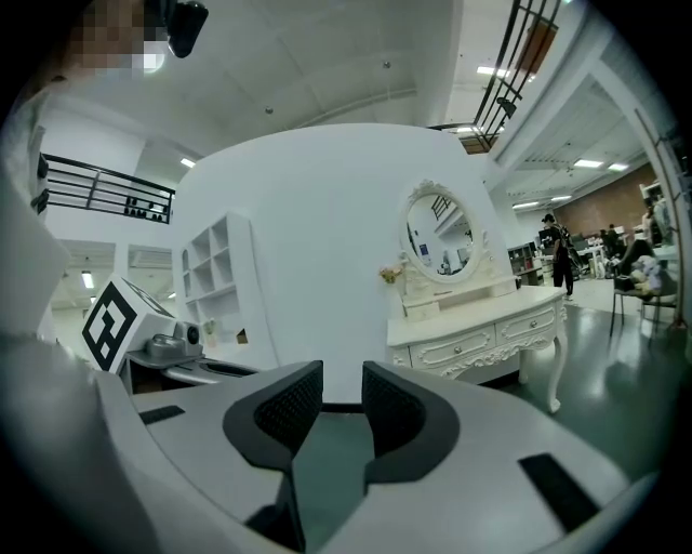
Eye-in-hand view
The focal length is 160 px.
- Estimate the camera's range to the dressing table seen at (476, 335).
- 22.4 in
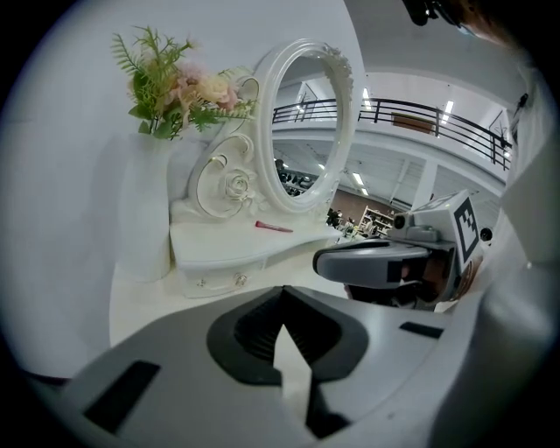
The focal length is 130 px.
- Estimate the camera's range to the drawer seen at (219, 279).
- 7.7 in
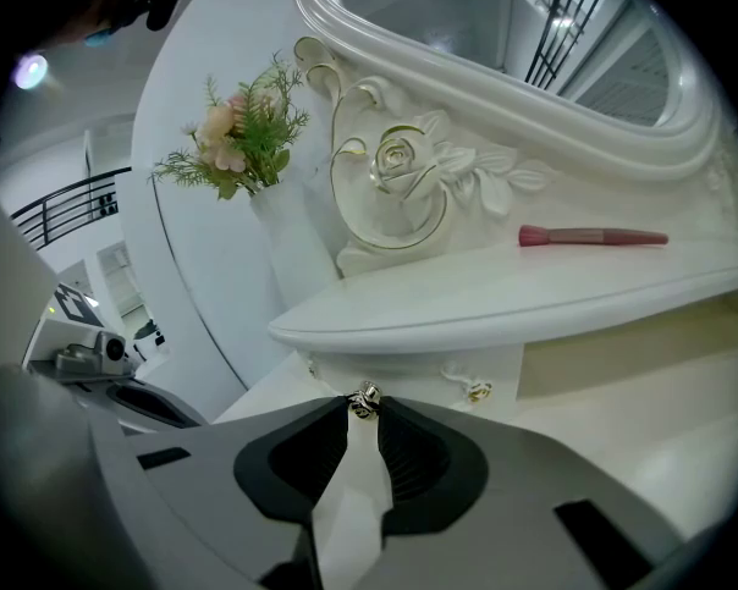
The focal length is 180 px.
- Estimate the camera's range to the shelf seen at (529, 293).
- 2.5 in
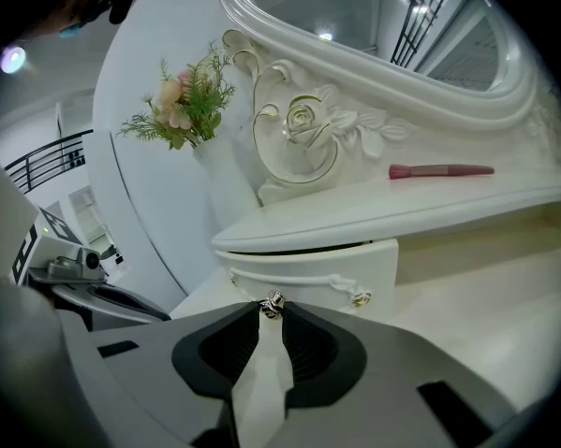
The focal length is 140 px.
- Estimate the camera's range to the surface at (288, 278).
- 4.3 in
